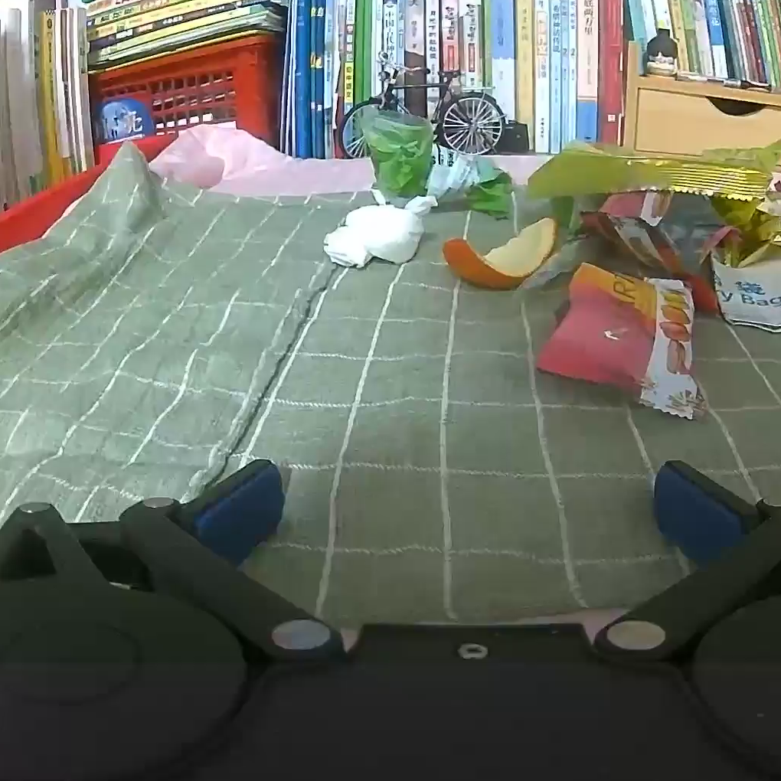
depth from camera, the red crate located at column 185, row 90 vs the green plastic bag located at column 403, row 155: farther
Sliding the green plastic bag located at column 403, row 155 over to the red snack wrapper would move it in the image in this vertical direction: down.
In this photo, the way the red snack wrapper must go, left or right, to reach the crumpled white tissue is left.
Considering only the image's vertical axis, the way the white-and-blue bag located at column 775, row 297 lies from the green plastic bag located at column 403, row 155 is down.
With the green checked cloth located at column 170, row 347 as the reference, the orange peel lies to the right in the picture.
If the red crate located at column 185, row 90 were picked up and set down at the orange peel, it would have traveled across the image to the right.
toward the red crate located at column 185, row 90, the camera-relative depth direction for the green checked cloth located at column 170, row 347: farther
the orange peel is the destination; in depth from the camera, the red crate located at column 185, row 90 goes closer
